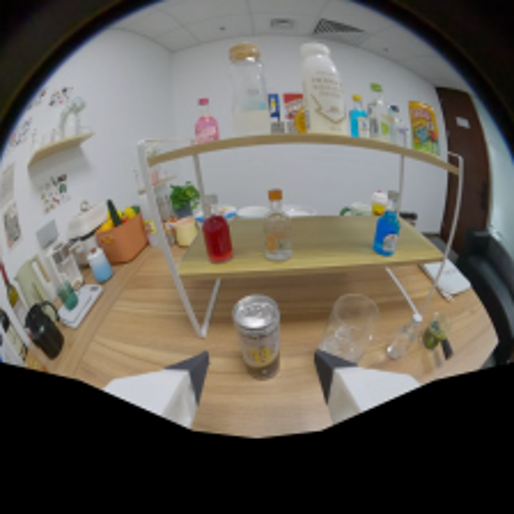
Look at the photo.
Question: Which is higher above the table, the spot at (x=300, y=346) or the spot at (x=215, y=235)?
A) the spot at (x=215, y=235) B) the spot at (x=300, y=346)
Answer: A) the spot at (x=215, y=235)

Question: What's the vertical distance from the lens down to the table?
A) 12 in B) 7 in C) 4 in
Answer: A) 12 in

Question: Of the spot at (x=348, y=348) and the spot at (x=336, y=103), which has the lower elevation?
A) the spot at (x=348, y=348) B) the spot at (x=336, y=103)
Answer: A) the spot at (x=348, y=348)

